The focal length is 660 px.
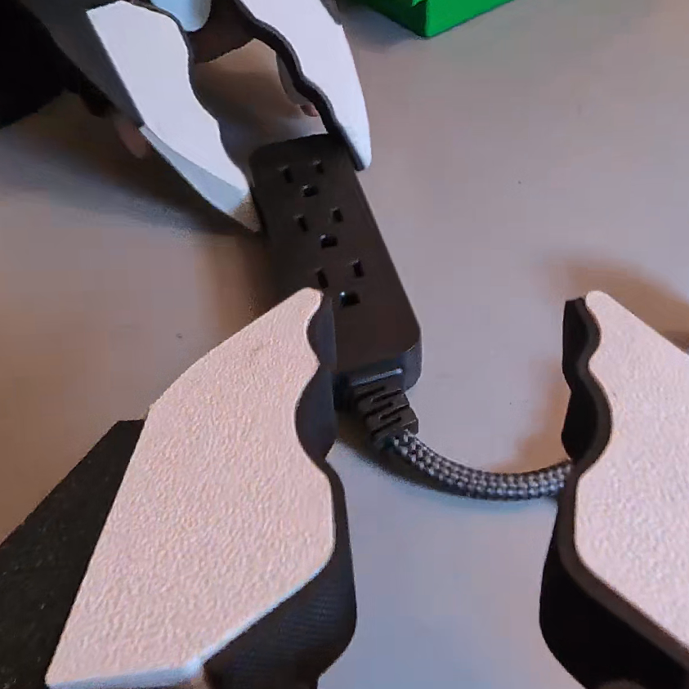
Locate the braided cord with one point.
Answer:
[472,472]

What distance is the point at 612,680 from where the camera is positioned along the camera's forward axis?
6.8cm

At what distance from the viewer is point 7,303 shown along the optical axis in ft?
0.87

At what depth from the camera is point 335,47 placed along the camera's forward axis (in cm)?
26.4

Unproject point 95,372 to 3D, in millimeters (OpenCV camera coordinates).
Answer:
(-81, 9, 244)

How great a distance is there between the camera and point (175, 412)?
10.0 centimetres

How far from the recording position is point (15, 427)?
9.14 inches

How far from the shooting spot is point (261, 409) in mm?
98

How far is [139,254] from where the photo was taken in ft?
0.91

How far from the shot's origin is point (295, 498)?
0.08 metres
